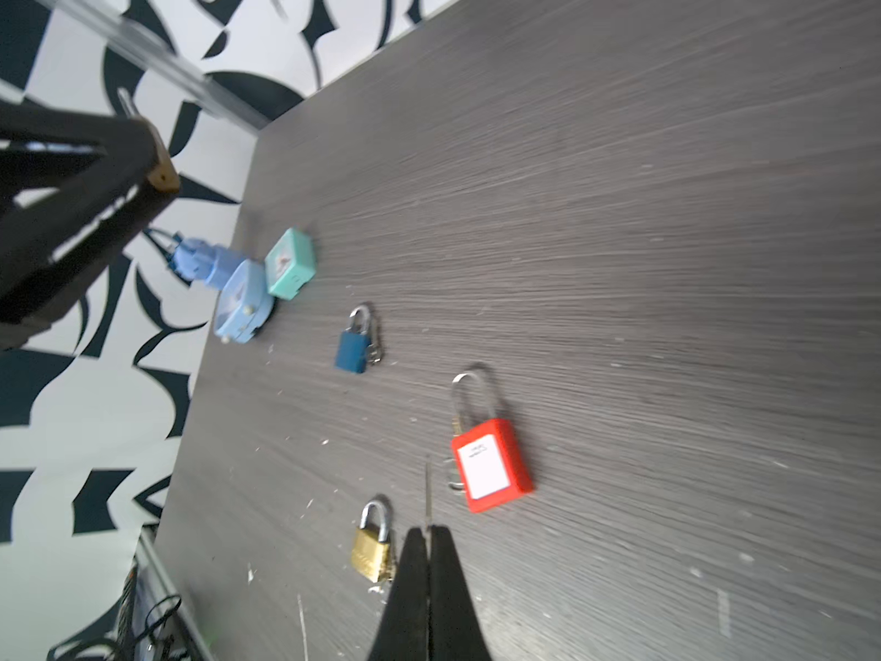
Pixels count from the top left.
Switching sharp focus from the red padlock located at x=487, y=453 to the blue padlock located at x=358, y=350, should the focus distance move nearer or farther? Answer: Farther
Relative to the red padlock located at x=487, y=453, does the blue padlock located at x=358, y=350 belong to the background or the foreground of the shot? Answer: The background
